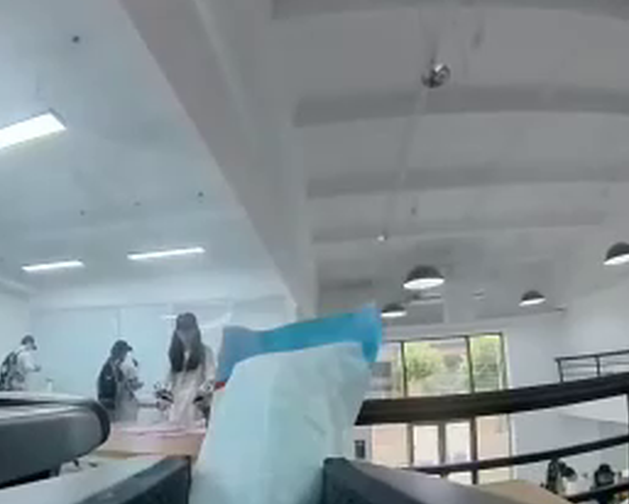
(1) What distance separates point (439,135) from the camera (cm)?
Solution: 436.0 cm.
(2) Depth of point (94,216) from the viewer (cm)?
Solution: 553.1 cm.
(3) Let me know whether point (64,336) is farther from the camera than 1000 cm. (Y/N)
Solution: N.
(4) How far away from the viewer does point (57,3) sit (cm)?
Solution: 209.2 cm.
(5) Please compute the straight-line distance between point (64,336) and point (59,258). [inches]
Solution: 59.1 in.
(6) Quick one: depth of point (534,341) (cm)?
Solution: 780.7 cm.
